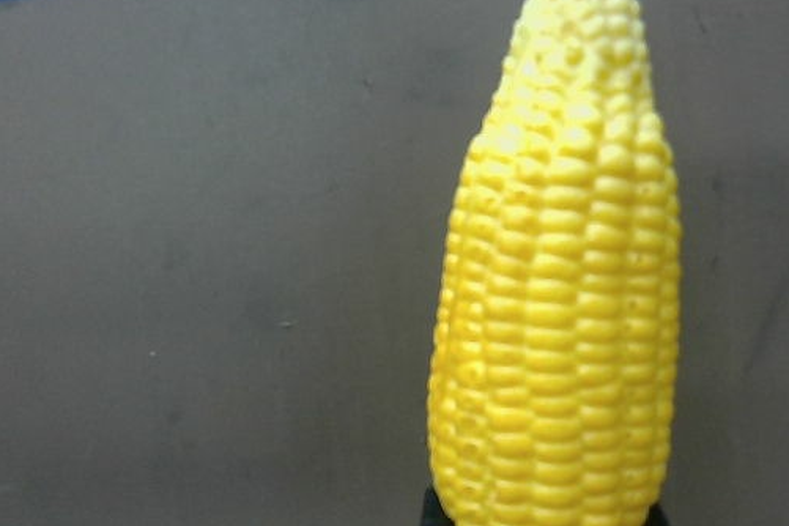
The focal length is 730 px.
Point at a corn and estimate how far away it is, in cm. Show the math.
Position in the image: (558, 312)
Edges: (443, 278), (678, 299)
Apparent span = sqrt((678 - 443)^2 + (299 - 278)^2) = 236 px
Actual span ≈ 4.1 cm
Distance from the camera = focal length * actual span / apparent span = 730 * 4.1 / 236 = 12.7 cm
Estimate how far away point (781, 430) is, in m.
0.177
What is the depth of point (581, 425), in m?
0.123
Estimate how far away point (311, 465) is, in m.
0.196
